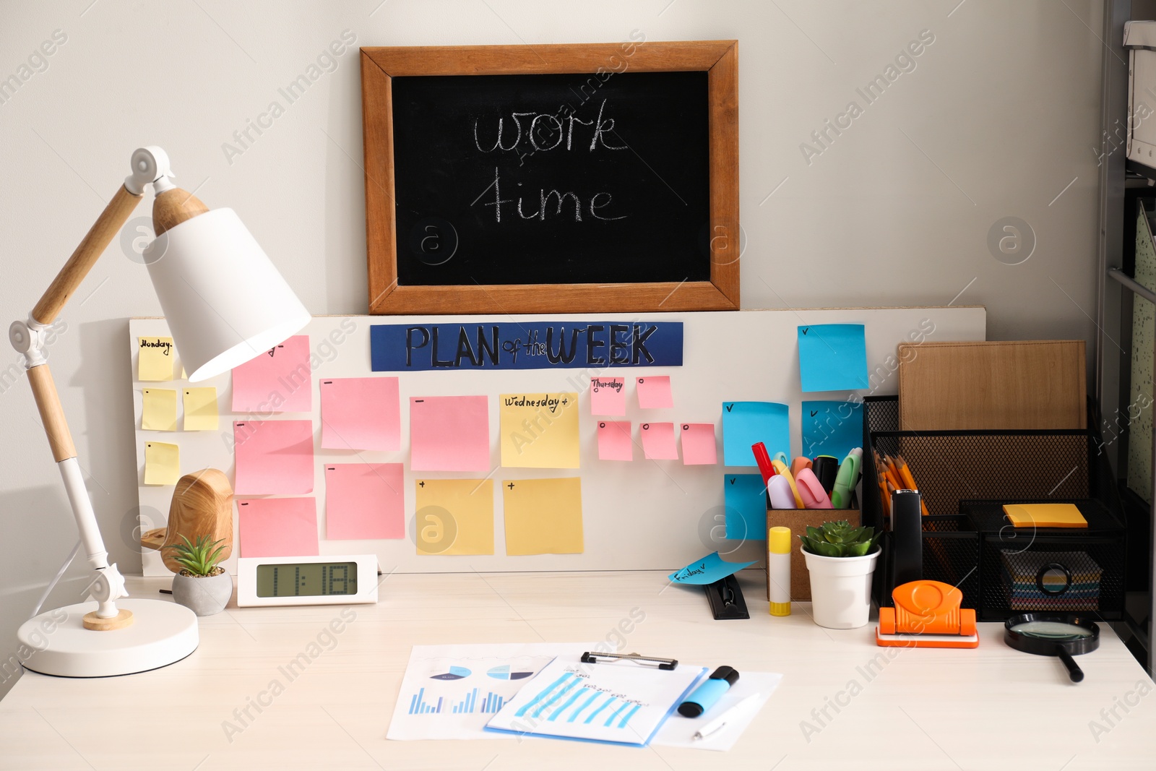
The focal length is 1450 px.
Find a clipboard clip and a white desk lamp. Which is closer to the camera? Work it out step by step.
Clipboard clip: at (630, 658), depth ~ 144.4 cm
White desk lamp: at (207, 341), depth ~ 130.0 cm
Comparison: 130.0 < 144.4
Closer to the camera: white desk lamp
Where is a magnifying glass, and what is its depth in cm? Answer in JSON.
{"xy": [1053, 637], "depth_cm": 145.3}
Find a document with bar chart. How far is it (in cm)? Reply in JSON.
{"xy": [597, 701], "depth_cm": 136.8}
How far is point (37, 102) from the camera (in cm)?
168.9
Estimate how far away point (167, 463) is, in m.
1.718
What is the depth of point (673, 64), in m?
1.657
